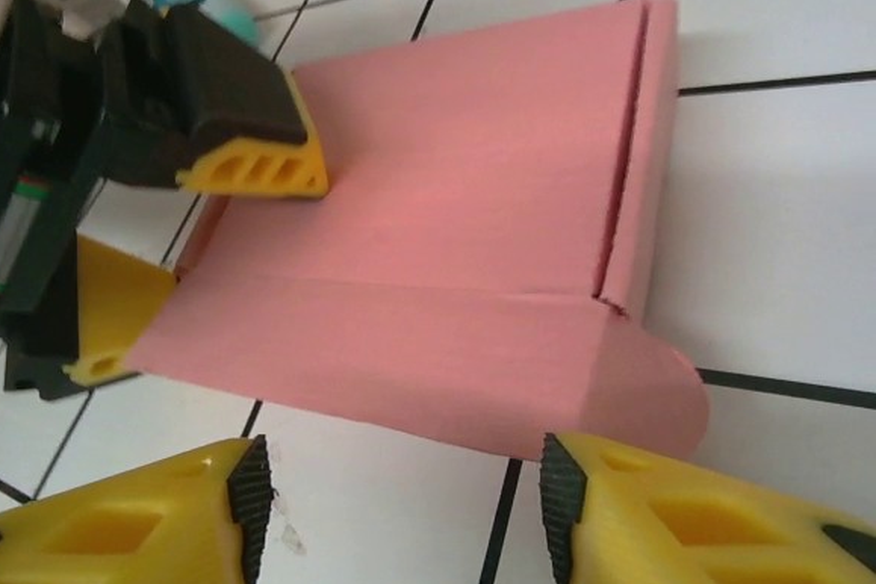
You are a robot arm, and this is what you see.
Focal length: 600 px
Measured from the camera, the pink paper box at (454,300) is 15.1 cm away.
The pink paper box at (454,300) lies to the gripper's right.
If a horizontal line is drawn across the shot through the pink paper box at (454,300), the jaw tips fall below it.
